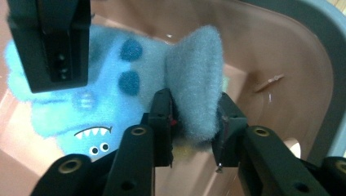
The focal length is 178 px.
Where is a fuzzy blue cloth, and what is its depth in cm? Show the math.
Position in the image: (122, 86)
Edges: (31, 102), (221, 72)
Size in the image = sqrt((221 - 31)**2 + (102 - 72)**2) = 192 px
Physical size ~ 10.1 cm
Depth = focal length * physical size / size in the image = 178 * 10.1 / 192 = 9.4 cm
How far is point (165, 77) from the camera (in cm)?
9.9
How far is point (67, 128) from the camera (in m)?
0.10
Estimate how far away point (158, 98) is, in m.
0.09
